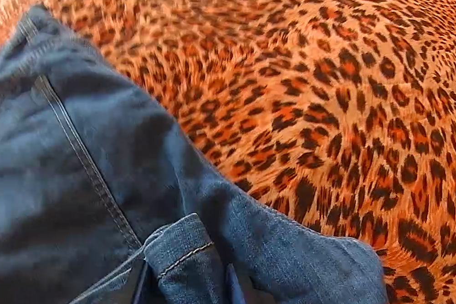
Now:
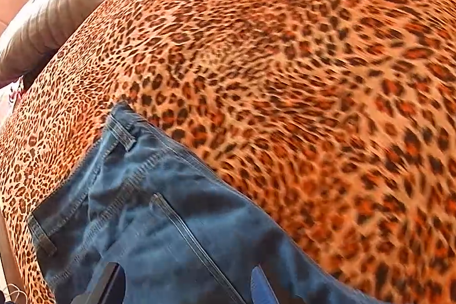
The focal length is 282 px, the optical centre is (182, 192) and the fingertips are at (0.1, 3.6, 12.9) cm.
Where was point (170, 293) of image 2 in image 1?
[30, 187]
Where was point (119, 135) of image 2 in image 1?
[26, 30]
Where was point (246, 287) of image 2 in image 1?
[119, 186]
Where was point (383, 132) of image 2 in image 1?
[314, 46]
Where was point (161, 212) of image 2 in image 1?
[42, 96]
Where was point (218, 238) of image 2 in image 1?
[92, 117]
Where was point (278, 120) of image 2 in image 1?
[194, 25]
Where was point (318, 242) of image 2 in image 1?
[219, 145]
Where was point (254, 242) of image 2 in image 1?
[133, 127]
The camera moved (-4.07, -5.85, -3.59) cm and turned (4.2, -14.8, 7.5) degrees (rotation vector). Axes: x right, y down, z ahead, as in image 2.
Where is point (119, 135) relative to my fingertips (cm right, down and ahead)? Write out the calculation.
Same point in image 1: (26, 30)
Lens distortion: too large to triangulate
Depth ≈ 27.7 cm
Right of the camera ≈ -6.4 cm
Down from the camera ≈ -5.7 cm
From the fingertips = (right, down, depth) − fingertips = (-6.4, -5.7, 27.7) − (0.1, 3.6, 12.9) = (-6.5, -9.3, 14.8) cm
Between the fingers? no
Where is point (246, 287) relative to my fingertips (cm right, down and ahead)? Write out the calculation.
Same point in image 1: (119, 186)
Lens distortion: too large to triangulate
Depth ≈ 18.1 cm
Right of the camera ≈ 4.4 cm
Down from the camera ≈ 6.5 cm
From the fingertips = (right, down, depth) − fingertips = (4.4, 6.5, 18.1) − (0.1, 3.6, 12.9) = (4.3, 2.9, 5.2) cm
Between the fingers? no
